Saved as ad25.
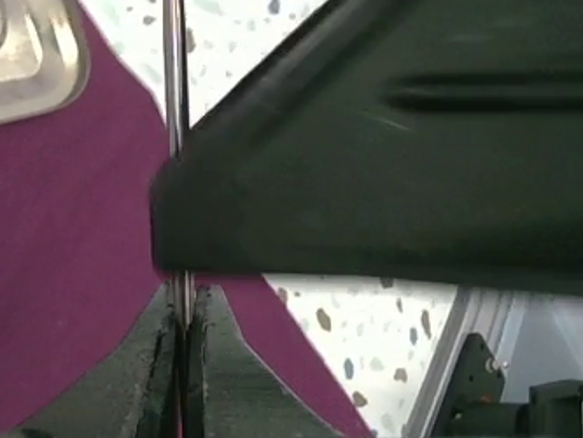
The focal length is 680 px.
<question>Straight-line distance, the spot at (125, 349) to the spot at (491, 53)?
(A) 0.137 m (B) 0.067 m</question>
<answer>(B) 0.067 m</answer>
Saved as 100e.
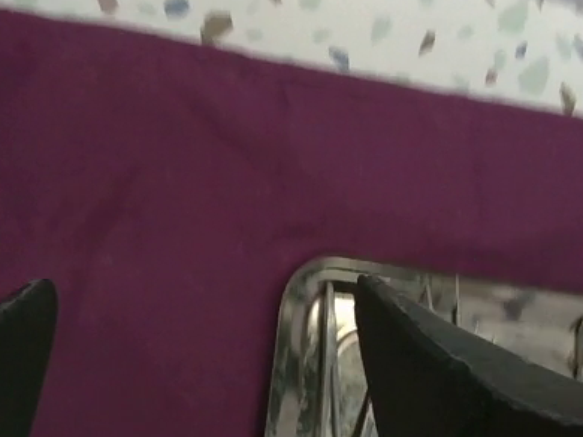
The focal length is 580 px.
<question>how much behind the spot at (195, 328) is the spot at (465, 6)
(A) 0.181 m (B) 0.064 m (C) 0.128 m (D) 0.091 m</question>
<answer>(D) 0.091 m</answer>
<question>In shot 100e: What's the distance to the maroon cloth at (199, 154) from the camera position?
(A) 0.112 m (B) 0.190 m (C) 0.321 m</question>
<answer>(C) 0.321 m</answer>
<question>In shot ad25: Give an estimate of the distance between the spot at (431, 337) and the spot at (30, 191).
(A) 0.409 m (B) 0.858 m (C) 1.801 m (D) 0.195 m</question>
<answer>(A) 0.409 m</answer>
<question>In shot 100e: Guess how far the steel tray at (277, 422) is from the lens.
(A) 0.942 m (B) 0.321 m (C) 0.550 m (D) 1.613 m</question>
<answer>(B) 0.321 m</answer>
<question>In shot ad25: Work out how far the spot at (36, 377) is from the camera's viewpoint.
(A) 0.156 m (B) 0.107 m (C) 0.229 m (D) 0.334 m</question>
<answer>(D) 0.334 m</answer>
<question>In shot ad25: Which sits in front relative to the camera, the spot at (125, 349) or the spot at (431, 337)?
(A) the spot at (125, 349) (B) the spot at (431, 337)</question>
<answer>(A) the spot at (125, 349)</answer>
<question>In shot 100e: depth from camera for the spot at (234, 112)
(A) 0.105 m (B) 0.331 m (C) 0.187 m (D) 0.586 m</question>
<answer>(B) 0.331 m</answer>
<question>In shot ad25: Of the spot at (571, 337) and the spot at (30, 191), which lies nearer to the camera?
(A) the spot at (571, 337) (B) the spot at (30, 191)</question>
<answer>(B) the spot at (30, 191)</answer>
